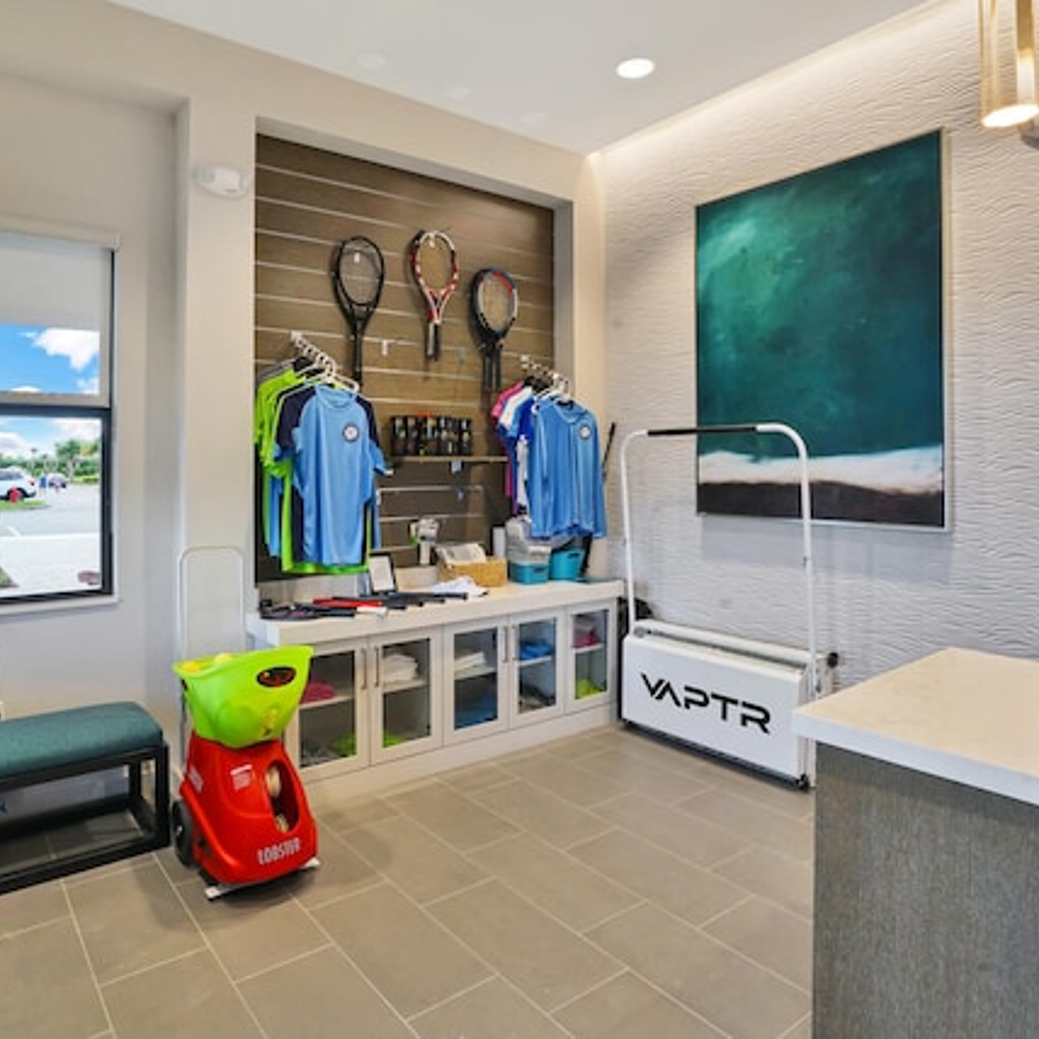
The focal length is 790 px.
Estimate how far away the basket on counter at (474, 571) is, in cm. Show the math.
Opposite edges: (440, 572), (507, 572)
Physical span ≈ 36.5 cm
Span in the image = 507 - 440 = 67 px
Distance from the camera = focal length × physical span / span in the image = 790 × 36.5 / 67 = 430.4 cm
